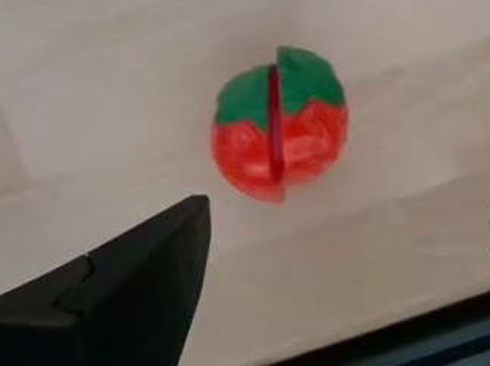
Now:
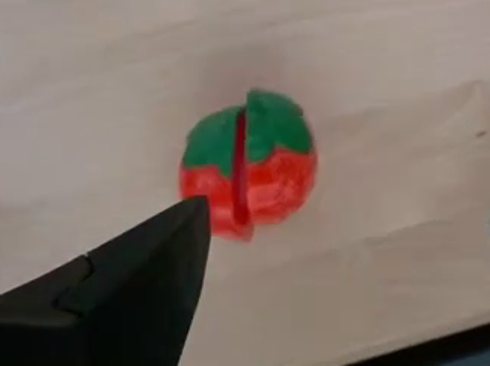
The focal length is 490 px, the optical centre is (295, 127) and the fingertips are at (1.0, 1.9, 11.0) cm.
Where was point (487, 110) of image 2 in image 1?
out of view
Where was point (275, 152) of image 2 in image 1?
[308, 105]
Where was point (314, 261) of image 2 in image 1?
[346, 221]
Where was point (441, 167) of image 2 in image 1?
[467, 123]
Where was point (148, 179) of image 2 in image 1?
[175, 146]
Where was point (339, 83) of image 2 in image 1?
[365, 41]
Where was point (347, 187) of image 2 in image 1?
[377, 145]
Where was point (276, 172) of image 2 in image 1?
[311, 123]
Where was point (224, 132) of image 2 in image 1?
[256, 87]
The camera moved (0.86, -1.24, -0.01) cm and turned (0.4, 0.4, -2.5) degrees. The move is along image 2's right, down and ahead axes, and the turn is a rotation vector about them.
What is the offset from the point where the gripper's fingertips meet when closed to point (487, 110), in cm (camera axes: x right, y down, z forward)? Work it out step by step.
In image 1: out of view, so can't triangulate
Depth ≈ 17.5 cm
Right of the camera = (x - centre x) × depth / focal length = (487 - 295) × 17.5 / 490 = 6.9 cm
Down from the camera = (y - centre y) × depth / focal length = (110 - 127) × 17.5 / 490 = -0.6 cm
From the fingertips = (right, down, depth) - fingertips = (6.9, -0.6, 17.5) - (1.0, 1.9, 11.0) = (5.9, -2.5, 6.5) cm
Between the fingers? no
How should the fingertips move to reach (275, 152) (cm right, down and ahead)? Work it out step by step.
In image 1: (308, 105)
Lens distortion: small
Corrected for the turn = (308, 105) rotated by (-0.4, -0.4, 2.5) degrees = (305, 109)
Parallax in y = 109 - 152 = -43 px
Pixels from centre = 109 - 127 = -18 px
Depth = (focal length × move down - pixels from centre × move ahead) / parallax = (490 × (-1.24) - (-18) × (-0.01)) / (-43) = (-607.6 - 0.18) / (-43) = -607.78 / (-43) = 14.1 cm
Right of the camera = (x - centre x) × depth / focal length = (275 - 295) × 14.1 / 490 = -0.6 cm
Down from the camera = (y - centre y) × depth / focal length = (152 - 127) × 14.1 / 490 = 0.7 cm
From the fingertips = (right, down, depth) - fingertips = (-0.6, 0.7, 14.1) - (1.0, 1.9, 11.0) = (-1.6, -1.2, 3.1) cm
Between the fingers? no
